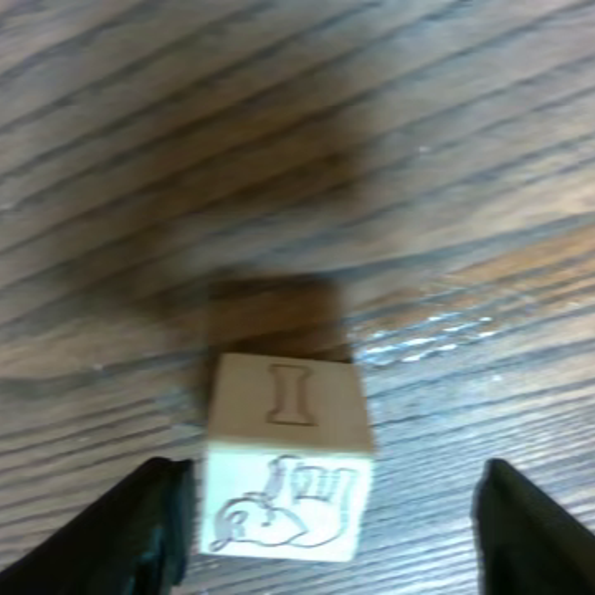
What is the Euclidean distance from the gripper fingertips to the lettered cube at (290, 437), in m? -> The gap is 0.010 m.
